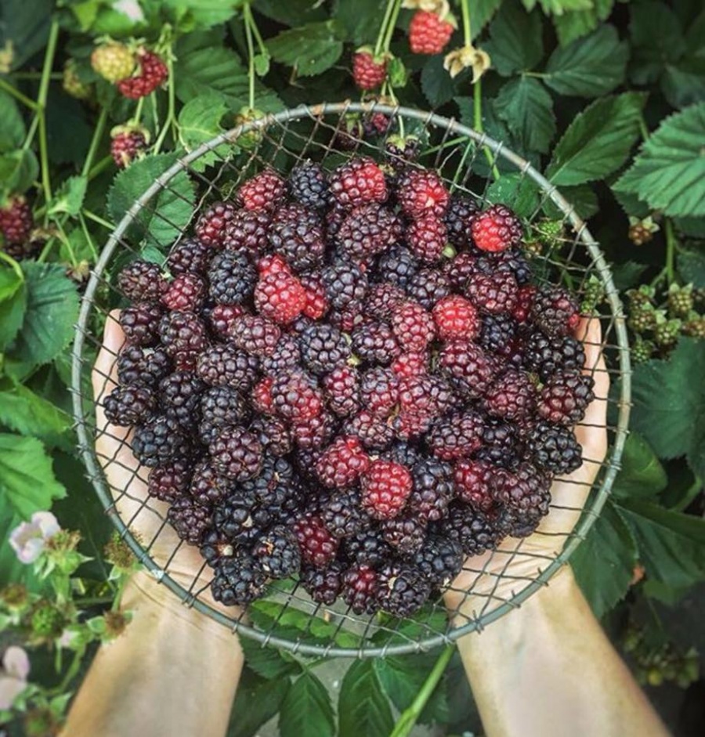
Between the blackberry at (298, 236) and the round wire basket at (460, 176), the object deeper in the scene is the round wire basket.
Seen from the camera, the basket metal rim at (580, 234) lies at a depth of 62.3 cm.
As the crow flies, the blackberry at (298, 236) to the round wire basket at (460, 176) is 13.5 cm.
